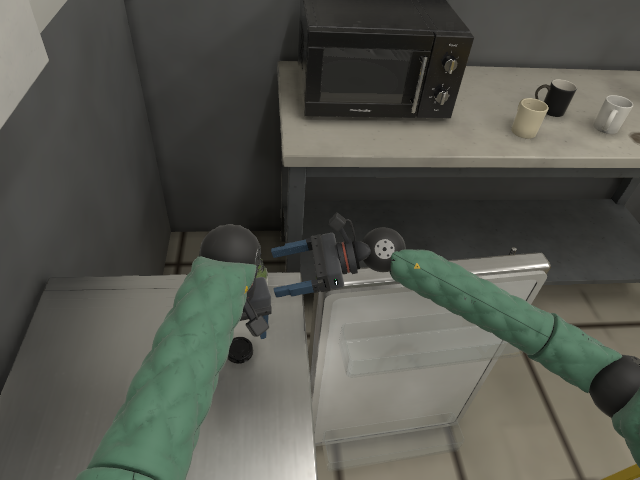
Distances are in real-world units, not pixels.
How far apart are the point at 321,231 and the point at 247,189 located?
1.312ft

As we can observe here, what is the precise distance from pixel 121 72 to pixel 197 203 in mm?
755

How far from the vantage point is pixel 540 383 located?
1.844 meters

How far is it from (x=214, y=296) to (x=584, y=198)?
2.321m

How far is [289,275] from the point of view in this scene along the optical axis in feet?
3.353

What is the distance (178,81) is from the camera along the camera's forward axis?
177.5 cm

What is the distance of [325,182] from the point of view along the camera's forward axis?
216.7 centimetres

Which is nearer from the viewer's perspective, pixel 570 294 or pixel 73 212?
pixel 73 212

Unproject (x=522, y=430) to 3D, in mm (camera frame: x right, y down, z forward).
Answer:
(718, 676, 1704)

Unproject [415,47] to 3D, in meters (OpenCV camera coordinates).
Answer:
(0.264, -0.531, 1.326)

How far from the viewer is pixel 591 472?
1615mm

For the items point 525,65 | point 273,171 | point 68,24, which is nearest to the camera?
point 68,24

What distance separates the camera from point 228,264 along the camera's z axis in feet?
2.109

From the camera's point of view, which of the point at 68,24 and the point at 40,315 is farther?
the point at 68,24

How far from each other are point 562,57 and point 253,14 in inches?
46.37

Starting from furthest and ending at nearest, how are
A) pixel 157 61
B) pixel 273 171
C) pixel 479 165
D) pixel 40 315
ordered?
1. pixel 273 171
2. pixel 157 61
3. pixel 479 165
4. pixel 40 315

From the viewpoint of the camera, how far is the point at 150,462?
1.383 feet

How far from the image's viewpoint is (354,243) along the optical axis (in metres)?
0.923

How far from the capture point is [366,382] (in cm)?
132.2

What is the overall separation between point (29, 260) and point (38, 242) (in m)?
0.051

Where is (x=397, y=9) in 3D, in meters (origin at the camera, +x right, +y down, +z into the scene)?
(0.230, -0.685, 1.427)

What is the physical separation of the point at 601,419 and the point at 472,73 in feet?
4.441

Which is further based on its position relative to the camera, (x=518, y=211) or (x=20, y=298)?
(x=518, y=211)
